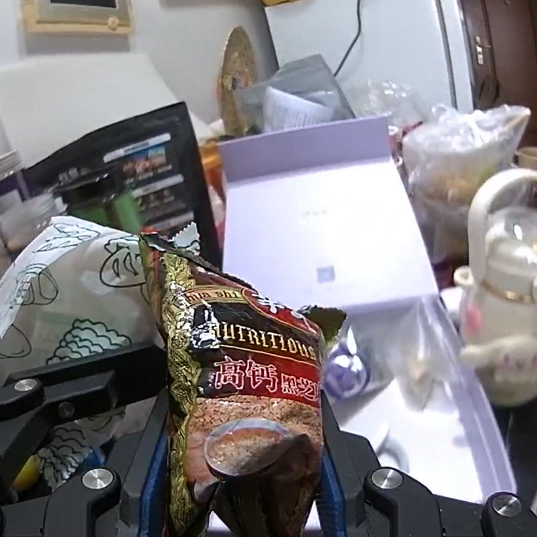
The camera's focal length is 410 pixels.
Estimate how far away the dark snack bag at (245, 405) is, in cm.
9.9
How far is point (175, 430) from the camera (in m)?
0.091
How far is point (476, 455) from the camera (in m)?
0.264
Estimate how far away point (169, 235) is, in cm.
50.2
